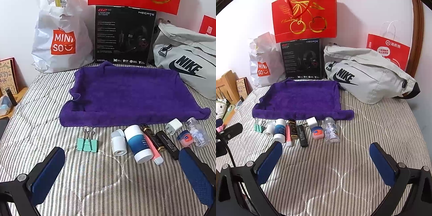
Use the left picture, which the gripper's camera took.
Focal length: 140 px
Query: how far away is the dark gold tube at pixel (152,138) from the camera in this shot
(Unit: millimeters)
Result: About 286 millimeters.
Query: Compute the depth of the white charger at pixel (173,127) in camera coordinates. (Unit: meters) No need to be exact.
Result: About 0.30 meters.
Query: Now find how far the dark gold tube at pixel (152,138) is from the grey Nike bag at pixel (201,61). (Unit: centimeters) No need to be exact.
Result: About 32 centimeters.
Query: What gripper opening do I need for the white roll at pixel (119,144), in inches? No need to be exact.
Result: About 1 inch.
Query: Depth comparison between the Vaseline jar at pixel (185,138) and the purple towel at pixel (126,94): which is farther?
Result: The purple towel.
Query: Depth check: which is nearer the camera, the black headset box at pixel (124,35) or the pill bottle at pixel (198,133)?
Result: The pill bottle.
